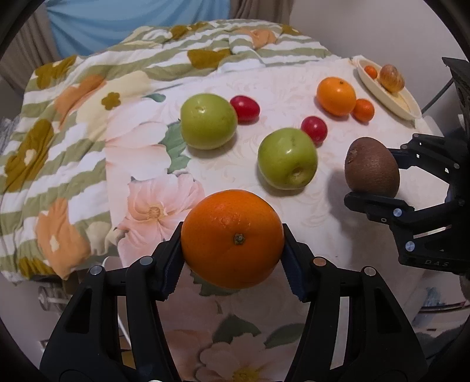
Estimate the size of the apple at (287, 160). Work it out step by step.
True size: about 5.0 cm
Edge pixels: (287, 127), (287, 189)
Size in pixels = 189 - 127 = 62 px
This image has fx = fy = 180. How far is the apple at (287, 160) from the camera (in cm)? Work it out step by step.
Depth = focal length * true size / size in pixels = 180 * 5.0 / 62 = 14.5 cm
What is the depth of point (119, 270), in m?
0.067
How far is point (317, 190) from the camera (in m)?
0.166
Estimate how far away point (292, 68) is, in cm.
26.5
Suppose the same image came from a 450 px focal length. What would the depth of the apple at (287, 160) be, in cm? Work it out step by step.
Depth = focal length * true size / size in pixels = 450 * 5.0 / 62 = 36.3 cm
